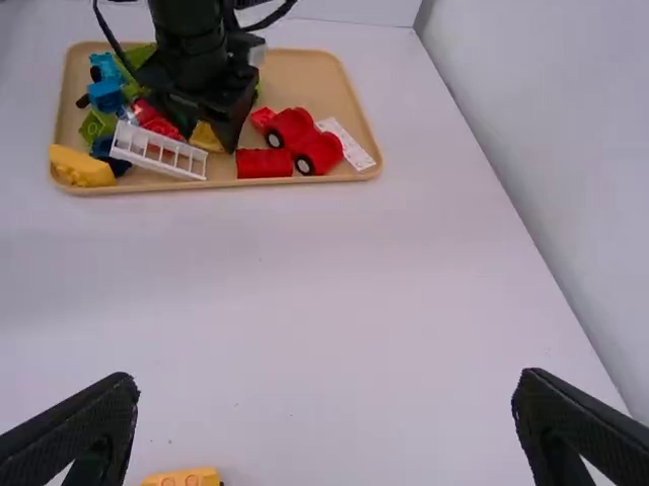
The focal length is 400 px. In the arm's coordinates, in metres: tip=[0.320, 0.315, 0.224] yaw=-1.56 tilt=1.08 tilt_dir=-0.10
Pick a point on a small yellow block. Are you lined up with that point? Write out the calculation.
Small yellow block: pixel (204, 139)
Going straight down, the gripper lands at: (260, 484)
Offset right in the picture: about -0.098 m
Offset up in the picture: about 0.341 m
Picture right, in the arm's axes = (cos(yaw), sin(yaw)) = (cos(-1.56), sin(-1.56)) = (0.011, -1.000)
Picture up, in the arm's axes = (-sin(yaw), cos(yaw)) = (1.000, 0.011)
Move = offset right * picture right + offset up * picture up = -0.098 * (0.011, -1.000) + 0.341 * (1.000, 0.011) = (0.340, 0.102) m
Target = tip + move = (0.320, 0.315) + (0.340, 0.102) = (0.660, 0.417) m
Length of the move = sqrt(0.340^2 + 0.102^2) = 0.355 m
Lined up (within 0.02 m)? 0.355 >= 0.02, so no
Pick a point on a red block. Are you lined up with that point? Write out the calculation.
Red block: pixel (256, 162)
Going straight down, the gripper lands at: (260, 484)
Offset right in the picture: about -0.037 m
Offset up in the picture: about 0.316 m
Picture right, in the arm's axes = (cos(yaw), sin(yaw)) = (cos(-1.56), sin(-1.56)) = (0.011, -1.000)
Picture up, in the arm's axes = (-sin(yaw), cos(yaw)) = (1.000, 0.011)
Move = offset right * picture right + offset up * picture up = -0.037 * (0.011, -1.000) + 0.316 * (1.000, 0.011) = (0.316, 0.040) m
Target = tip + move = (0.320, 0.315) + (0.316, 0.040) = (0.636, 0.355) m
Length of the move = sqrt(0.316^2 + 0.040^2) = 0.319 m
Lined up (within 0.02 m)? 0.319 >= 0.02, so no
